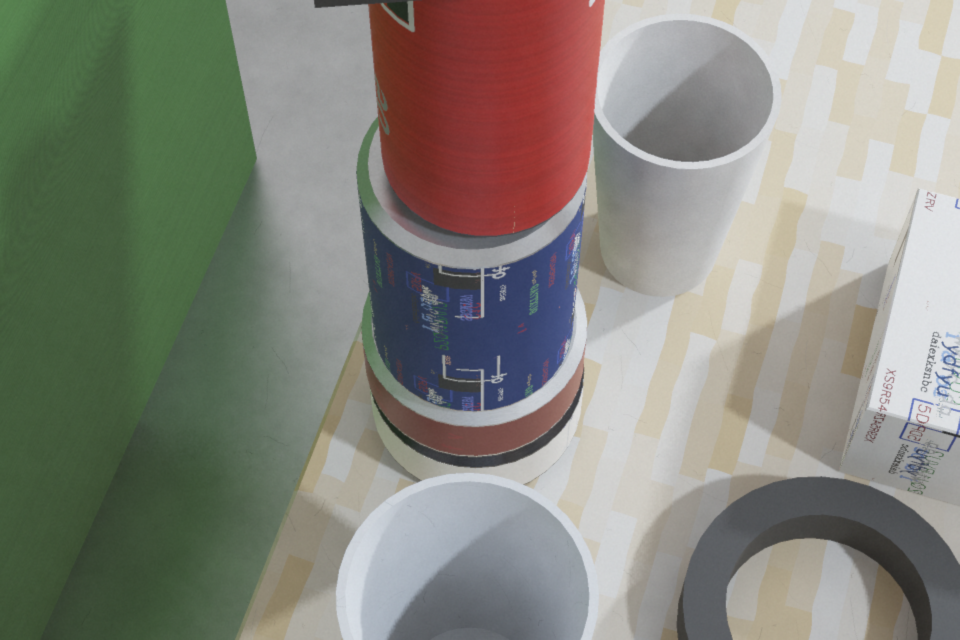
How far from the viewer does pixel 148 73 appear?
1.329 metres

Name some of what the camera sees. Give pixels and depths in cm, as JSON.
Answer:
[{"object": "cup", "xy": [679, 117], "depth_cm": 71.3}]

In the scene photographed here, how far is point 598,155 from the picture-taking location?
0.670 meters

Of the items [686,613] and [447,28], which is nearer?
[447,28]

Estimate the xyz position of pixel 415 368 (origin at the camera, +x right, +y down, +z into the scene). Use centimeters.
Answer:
(-2.3, 1.7, 61.2)

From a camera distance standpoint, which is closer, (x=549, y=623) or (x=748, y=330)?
(x=549, y=623)

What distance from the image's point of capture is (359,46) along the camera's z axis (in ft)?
5.652

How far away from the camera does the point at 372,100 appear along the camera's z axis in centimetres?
169.1

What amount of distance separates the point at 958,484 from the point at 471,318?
0.226 m

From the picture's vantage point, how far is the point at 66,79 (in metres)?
1.185

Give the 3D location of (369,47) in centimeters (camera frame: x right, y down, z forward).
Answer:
(-10.9, -26.9, 172.2)

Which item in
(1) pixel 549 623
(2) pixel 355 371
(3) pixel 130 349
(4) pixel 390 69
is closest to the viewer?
(4) pixel 390 69

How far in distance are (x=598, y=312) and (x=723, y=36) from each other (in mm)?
132

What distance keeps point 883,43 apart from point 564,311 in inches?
11.22

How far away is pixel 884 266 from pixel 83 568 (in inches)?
35.52

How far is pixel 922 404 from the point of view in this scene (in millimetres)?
648

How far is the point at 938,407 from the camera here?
647 mm

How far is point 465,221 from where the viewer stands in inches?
20.82
